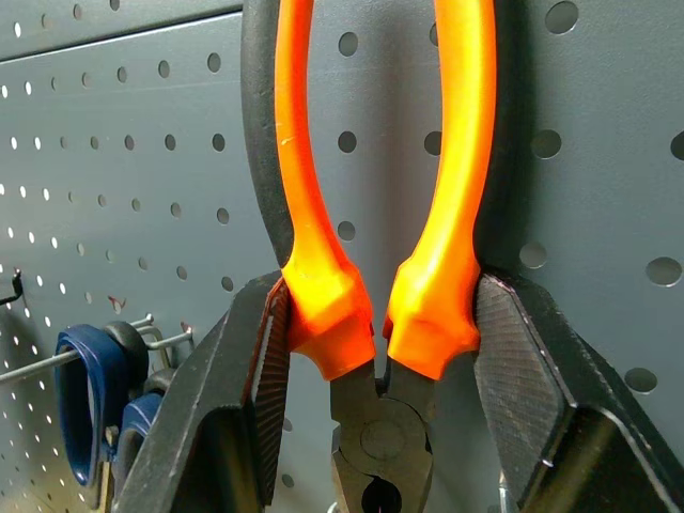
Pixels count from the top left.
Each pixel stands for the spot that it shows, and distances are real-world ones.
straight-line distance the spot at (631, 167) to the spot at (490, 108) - 0.033 m.
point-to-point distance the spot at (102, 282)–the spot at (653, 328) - 0.205 m.
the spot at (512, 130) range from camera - 0.087 m.
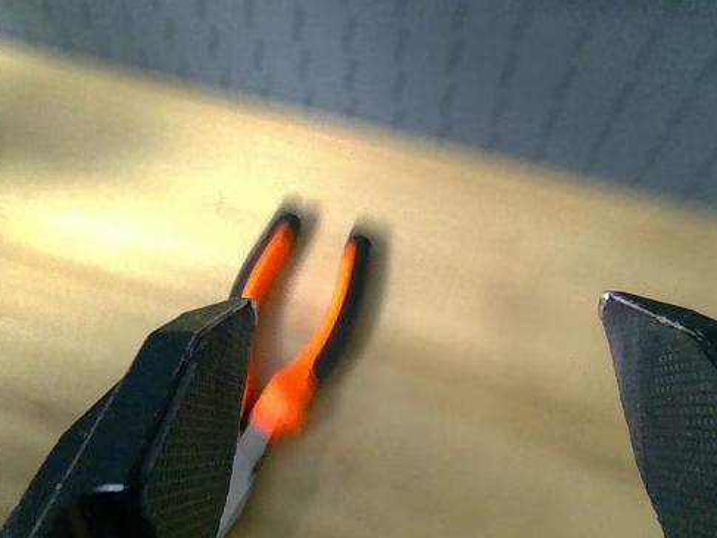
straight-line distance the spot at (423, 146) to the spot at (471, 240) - 0.065 m.
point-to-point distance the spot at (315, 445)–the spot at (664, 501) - 0.173 m.
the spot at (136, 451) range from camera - 0.061 m.
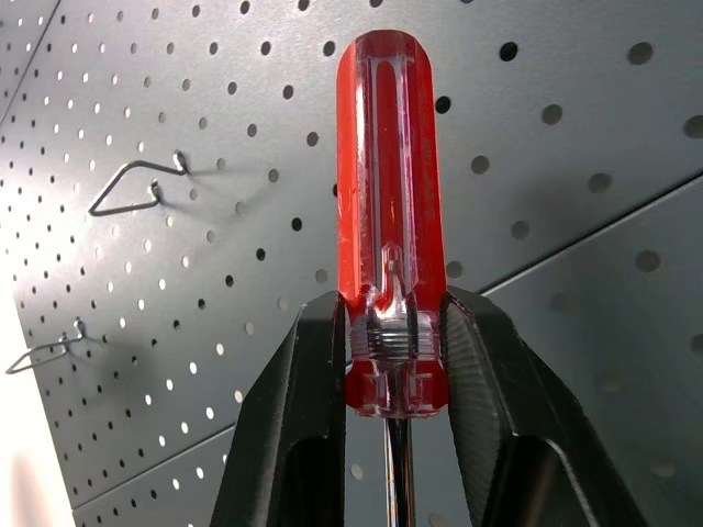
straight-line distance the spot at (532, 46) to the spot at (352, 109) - 0.066 m.
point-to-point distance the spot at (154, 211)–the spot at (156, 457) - 0.143 m.
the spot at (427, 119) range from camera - 0.101 m.
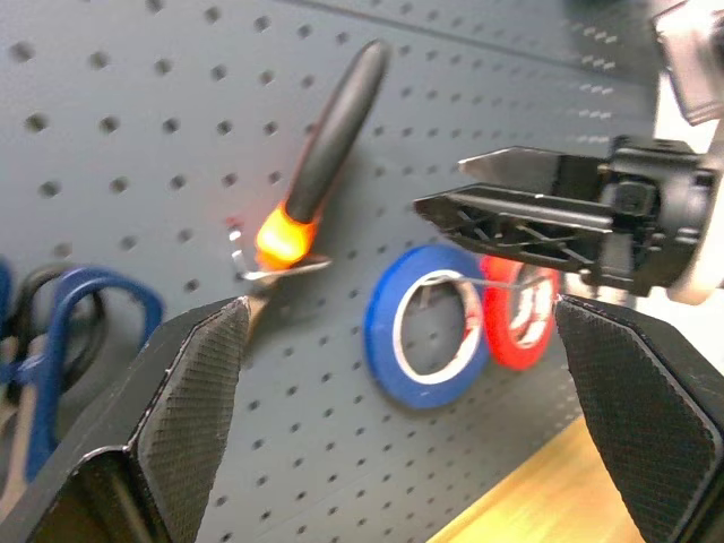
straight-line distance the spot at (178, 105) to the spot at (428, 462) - 0.311 m.
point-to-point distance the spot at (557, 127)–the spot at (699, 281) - 0.267 m.
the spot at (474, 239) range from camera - 0.190 m.
